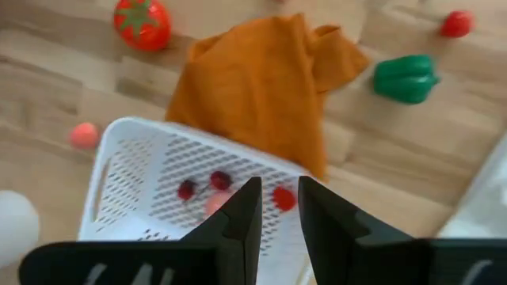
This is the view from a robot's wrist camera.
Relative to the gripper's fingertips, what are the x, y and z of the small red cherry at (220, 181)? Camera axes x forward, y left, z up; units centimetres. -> (16.4, 5.1, -2.3)
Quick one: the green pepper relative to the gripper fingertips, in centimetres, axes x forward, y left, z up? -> (12.4, -12.4, 7.6)
